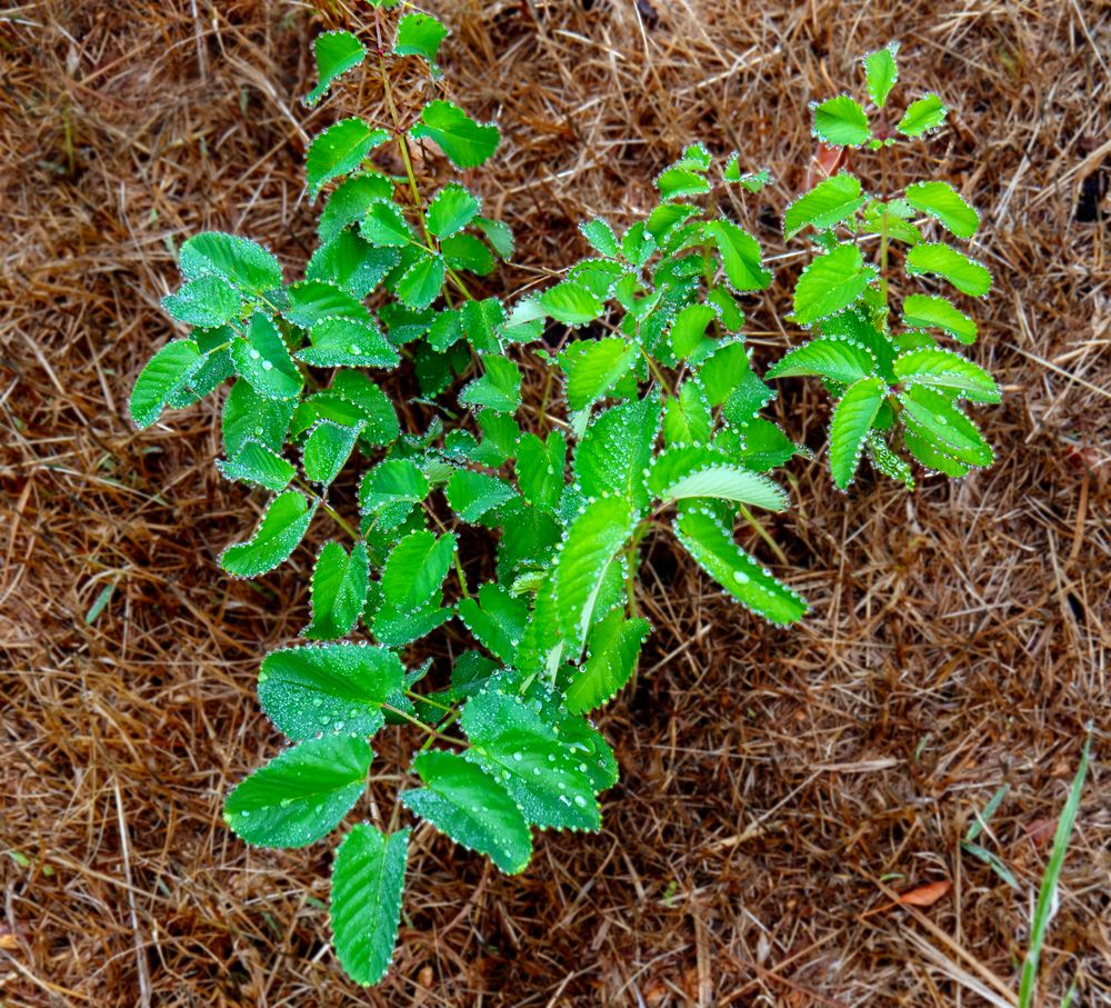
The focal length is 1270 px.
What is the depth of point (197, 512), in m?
0.46
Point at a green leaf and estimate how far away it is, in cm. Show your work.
Location: (368, 900)
Opposite edges: (360, 982), (373, 827)
Size in the image = √((373 - 360)² + (982 - 827)²) = 156 px
Actual size ≈ 3.8 cm
Depth = focal length · actual size / size in the image = 1270 · 3.8 / 156 = 30.9 cm
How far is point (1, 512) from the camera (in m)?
0.46
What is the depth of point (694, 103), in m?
0.47
